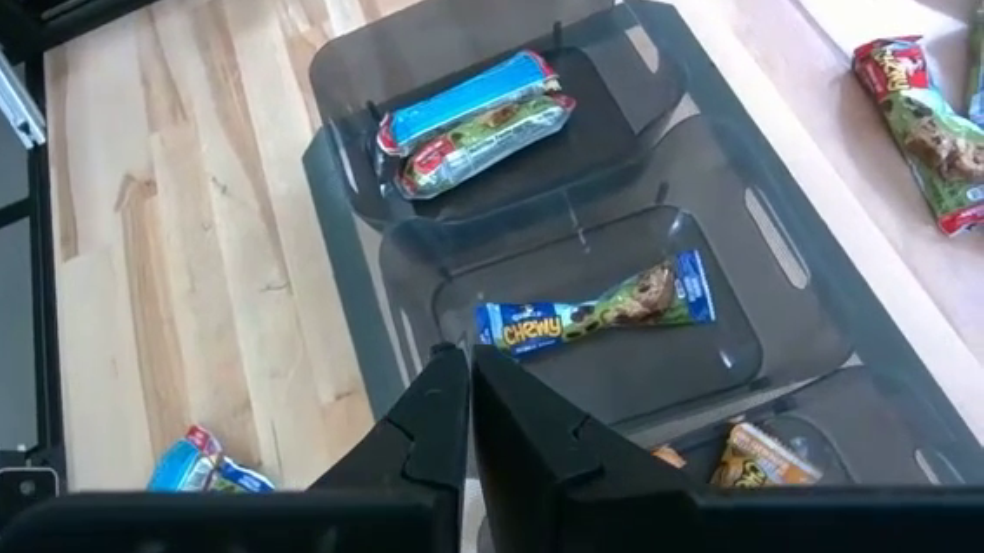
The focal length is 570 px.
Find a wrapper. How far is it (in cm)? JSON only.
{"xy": [661, 298], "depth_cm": 31.4}
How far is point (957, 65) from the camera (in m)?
0.346
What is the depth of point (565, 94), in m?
0.384
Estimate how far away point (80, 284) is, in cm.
43.6
